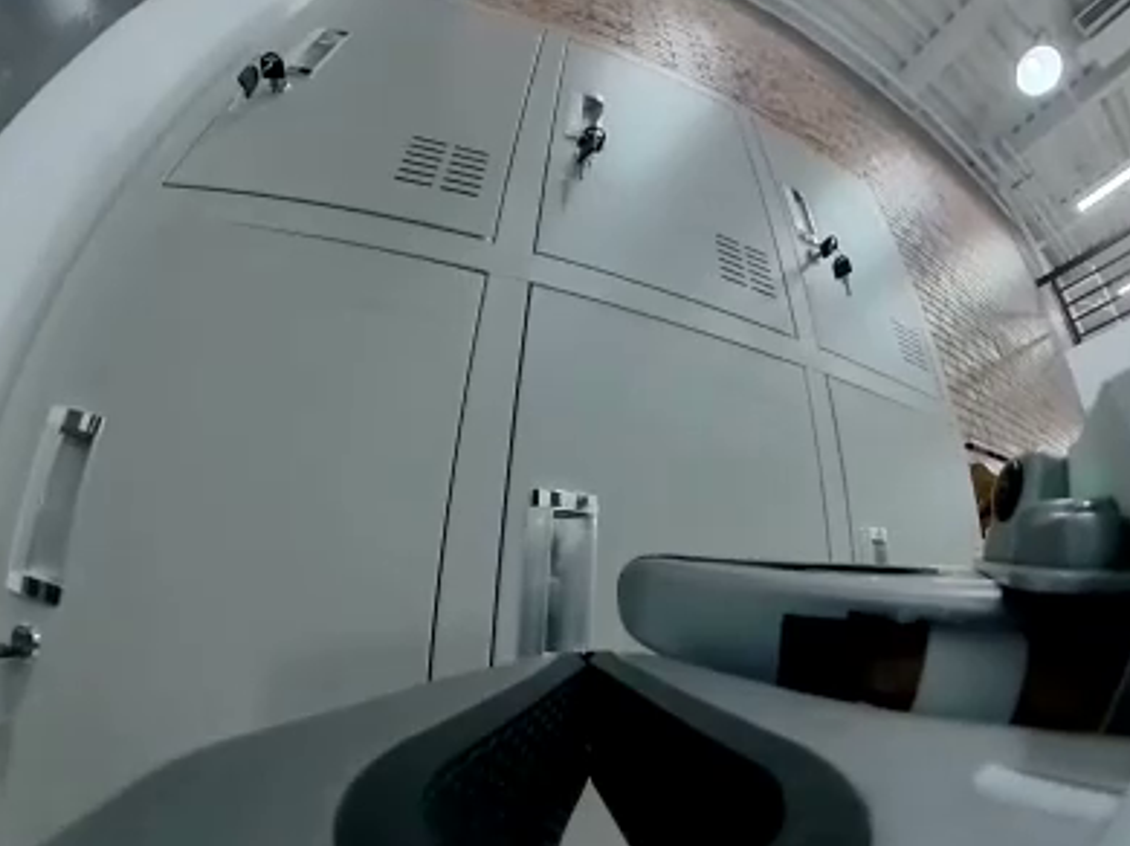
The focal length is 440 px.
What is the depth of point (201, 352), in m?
0.201
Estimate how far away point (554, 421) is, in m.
0.268
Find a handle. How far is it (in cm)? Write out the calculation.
Pixel: (557, 563)
Edge pixels: (523, 573), (595, 576)
Size in the image = √((595 - 523)² + (576 - 573)²) = 72 px
Real size ≈ 4.2 cm
Depth = focal length · real size / size in the image = 440 · 4.2 / 72 = 25.7 cm
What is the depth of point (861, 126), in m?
2.069
